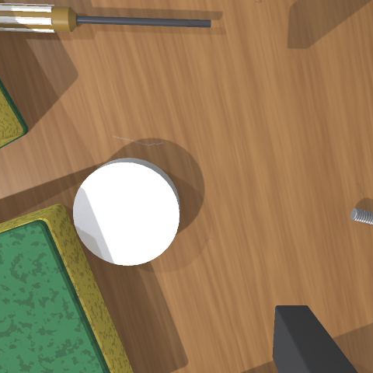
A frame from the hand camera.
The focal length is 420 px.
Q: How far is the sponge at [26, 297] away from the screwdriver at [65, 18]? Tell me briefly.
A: Close to 0.122 m.
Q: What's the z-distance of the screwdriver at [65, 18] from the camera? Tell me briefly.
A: Approximately 0.178 m.
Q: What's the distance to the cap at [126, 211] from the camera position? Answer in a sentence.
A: I'd say 0.192 m.
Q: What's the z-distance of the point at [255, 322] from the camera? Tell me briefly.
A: Depth: 0.220 m.
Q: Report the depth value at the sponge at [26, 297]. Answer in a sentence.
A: Its depth is about 0.180 m.
